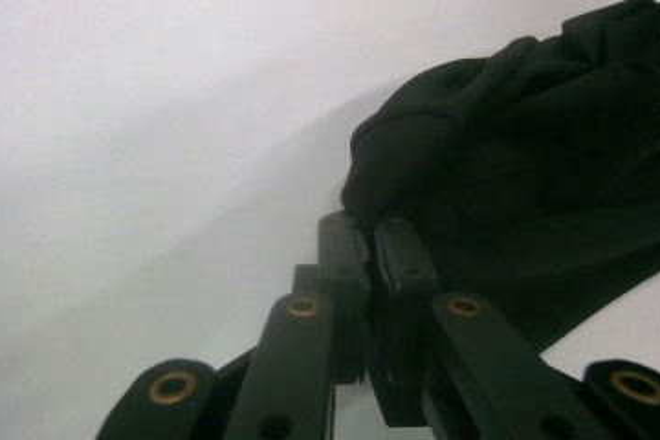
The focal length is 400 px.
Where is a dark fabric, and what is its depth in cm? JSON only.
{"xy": [534, 151], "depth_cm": 16.9}
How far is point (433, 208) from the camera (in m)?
0.16
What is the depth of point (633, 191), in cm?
17.5
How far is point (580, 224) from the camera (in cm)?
17.0
